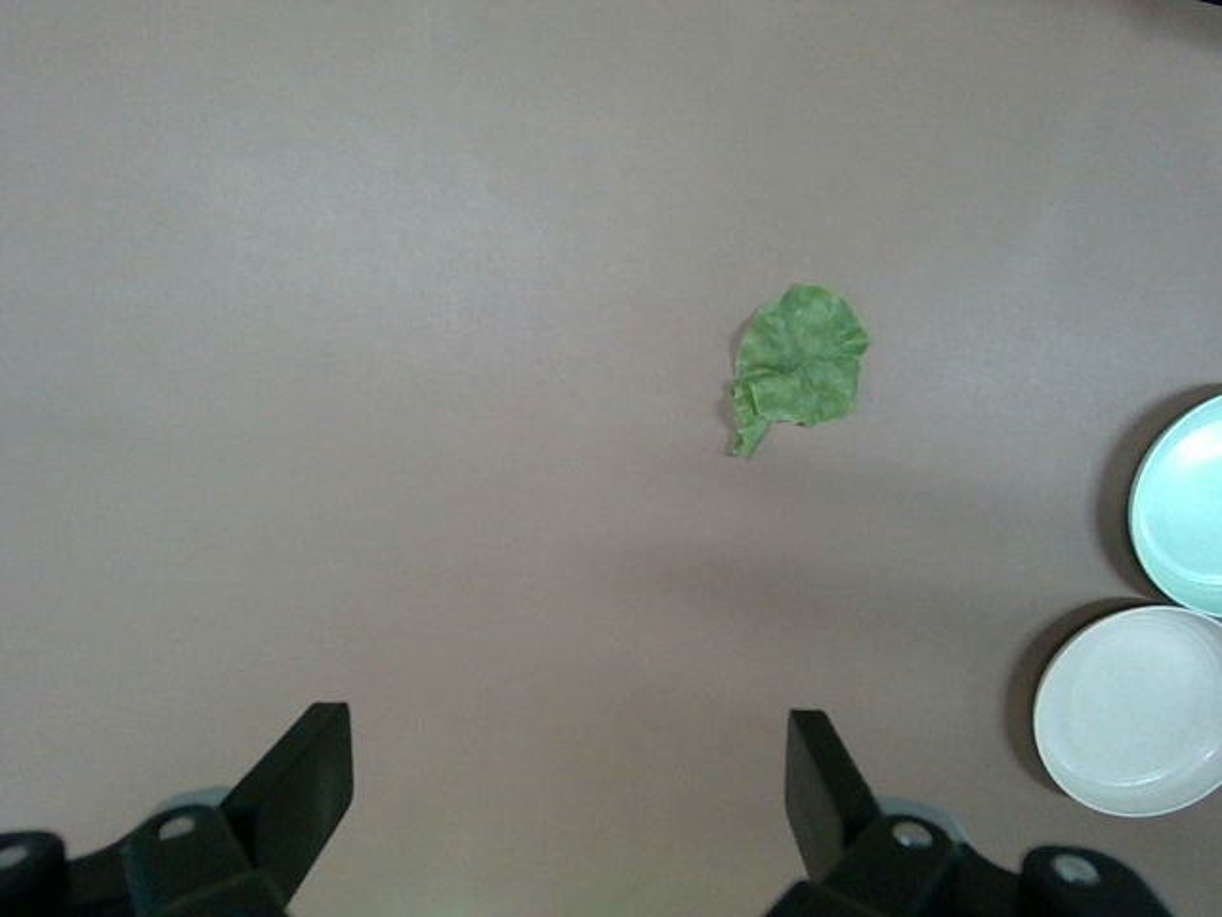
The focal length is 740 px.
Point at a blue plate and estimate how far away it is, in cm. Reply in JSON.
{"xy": [1177, 488], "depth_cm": 62.9}
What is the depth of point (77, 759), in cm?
67.6
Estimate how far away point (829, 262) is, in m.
0.61
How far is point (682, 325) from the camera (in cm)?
61.6
